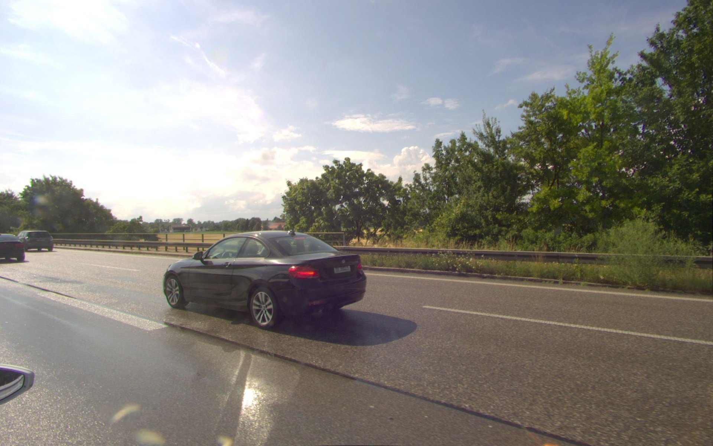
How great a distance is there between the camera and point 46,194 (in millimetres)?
50058

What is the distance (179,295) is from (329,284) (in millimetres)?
3581

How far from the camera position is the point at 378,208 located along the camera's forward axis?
2489cm

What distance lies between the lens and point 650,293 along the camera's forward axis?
8.41 metres

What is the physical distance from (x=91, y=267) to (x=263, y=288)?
42.8 feet

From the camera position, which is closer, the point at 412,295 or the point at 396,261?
the point at 412,295

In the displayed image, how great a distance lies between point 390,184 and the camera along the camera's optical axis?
27.3 metres

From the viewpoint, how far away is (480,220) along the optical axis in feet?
54.1

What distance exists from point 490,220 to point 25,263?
2122 centimetres

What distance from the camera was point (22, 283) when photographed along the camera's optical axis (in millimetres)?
10478

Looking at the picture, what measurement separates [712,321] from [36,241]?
37351 millimetres

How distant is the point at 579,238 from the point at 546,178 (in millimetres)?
2809

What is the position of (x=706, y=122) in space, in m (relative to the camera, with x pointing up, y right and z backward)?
(3.23, 10.97, -11.44)

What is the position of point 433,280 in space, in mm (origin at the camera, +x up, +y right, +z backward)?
(-1411, 2204, -10542)

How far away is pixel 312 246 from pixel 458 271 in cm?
673

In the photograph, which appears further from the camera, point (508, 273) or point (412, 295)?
point (508, 273)

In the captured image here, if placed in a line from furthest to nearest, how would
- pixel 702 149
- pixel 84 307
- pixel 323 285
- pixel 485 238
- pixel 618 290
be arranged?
pixel 485 238 → pixel 702 149 → pixel 618 290 → pixel 84 307 → pixel 323 285

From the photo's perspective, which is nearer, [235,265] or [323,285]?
[323,285]

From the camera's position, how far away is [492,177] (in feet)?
53.1

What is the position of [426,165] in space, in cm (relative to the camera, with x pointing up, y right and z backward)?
(365, 409, -2149)

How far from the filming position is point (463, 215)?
658 inches

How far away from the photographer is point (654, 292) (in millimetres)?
8645

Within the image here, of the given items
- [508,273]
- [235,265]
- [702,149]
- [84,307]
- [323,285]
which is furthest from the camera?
[702,149]
